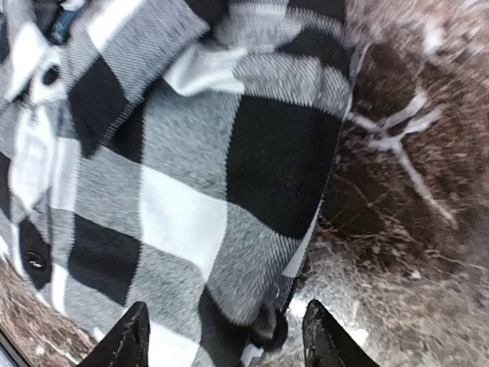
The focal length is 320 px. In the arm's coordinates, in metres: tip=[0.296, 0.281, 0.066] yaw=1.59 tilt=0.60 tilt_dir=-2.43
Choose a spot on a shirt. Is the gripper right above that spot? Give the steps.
Shirt: pixel (151, 154)
Going straight down, the gripper lands at: (238, 304)
Offset right in the picture ≈ -0.034 m
Offset up in the picture ≈ 0.052 m
Picture right, in the arm's axes = (cos(yaw), sin(yaw)) = (cos(1.59), sin(1.59)) = (-0.019, 1.000)
Picture up, in the arm's axes = (-sin(yaw), cos(yaw)) = (-1.000, -0.019)
Move = offset right × picture right + offset up × picture up = -0.034 × (-0.019, 1.000) + 0.052 × (-1.000, -0.019) = (-0.051, -0.035) m
Goal = tip + move = (0.296, 0.281) + (-0.051, -0.035) = (0.245, 0.246) m
Length of the move = √((-0.051)² + (-0.035)²) = 0.062 m
Lined up (within 0.02 m)? 0.062 ≥ 0.02, so no
